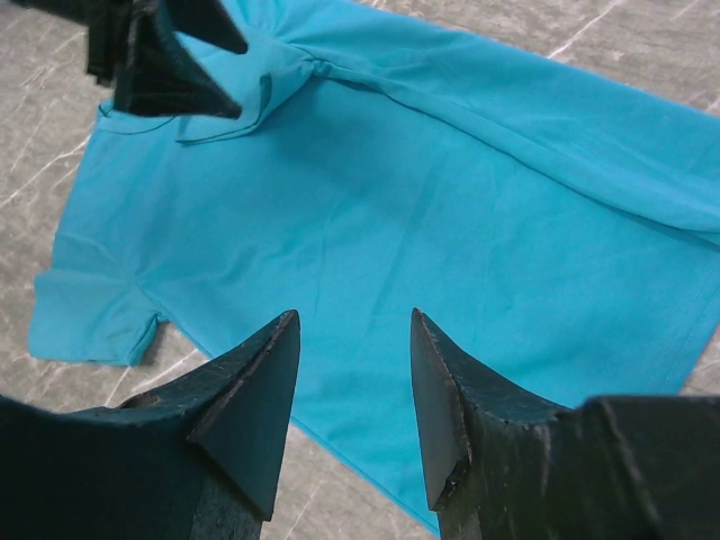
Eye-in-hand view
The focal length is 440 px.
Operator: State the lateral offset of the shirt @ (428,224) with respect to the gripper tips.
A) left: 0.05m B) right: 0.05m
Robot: B)
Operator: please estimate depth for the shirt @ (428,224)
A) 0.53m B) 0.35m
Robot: B)
